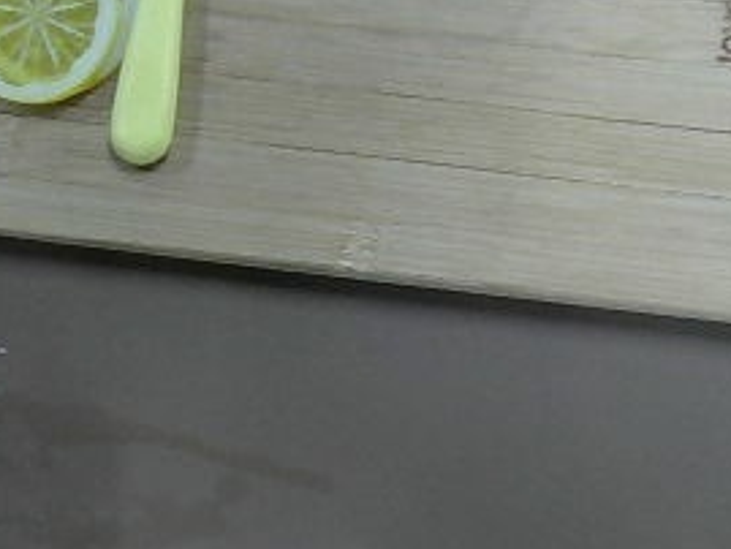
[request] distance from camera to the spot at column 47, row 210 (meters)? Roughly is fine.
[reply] Maybe 0.46 m.
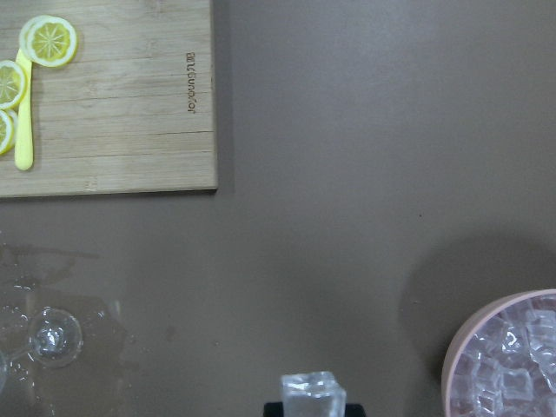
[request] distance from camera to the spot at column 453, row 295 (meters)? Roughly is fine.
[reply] Maybe 0.43 m.
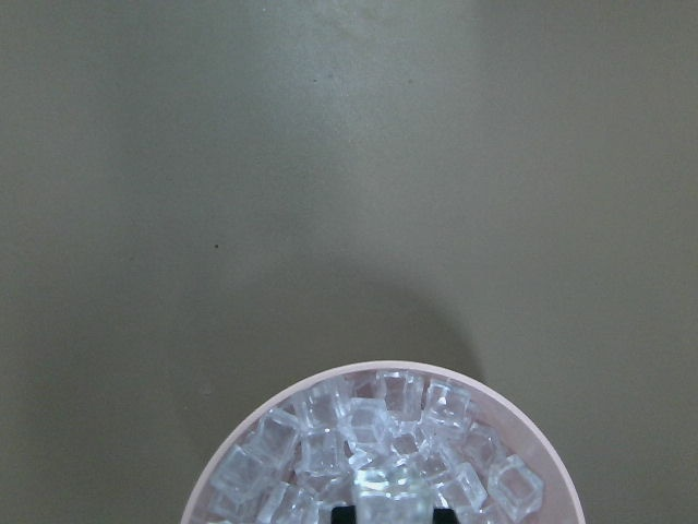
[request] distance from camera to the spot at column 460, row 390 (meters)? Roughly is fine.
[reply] Maybe 0.26 m.
